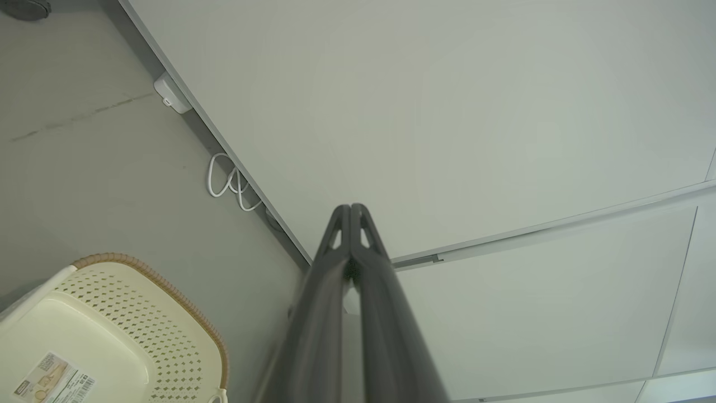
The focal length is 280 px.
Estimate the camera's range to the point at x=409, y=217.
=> 83.0 centimeters
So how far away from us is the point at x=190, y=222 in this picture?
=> 63.3 centimeters
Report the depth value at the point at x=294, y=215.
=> 85.1 centimeters
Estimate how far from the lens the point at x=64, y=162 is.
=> 43.0 centimeters
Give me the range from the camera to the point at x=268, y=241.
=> 88.4 centimeters
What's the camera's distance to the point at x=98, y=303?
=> 39.0 centimeters
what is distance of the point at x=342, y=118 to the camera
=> 66.6 centimeters
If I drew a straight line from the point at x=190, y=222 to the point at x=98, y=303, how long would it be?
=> 26.2 centimeters
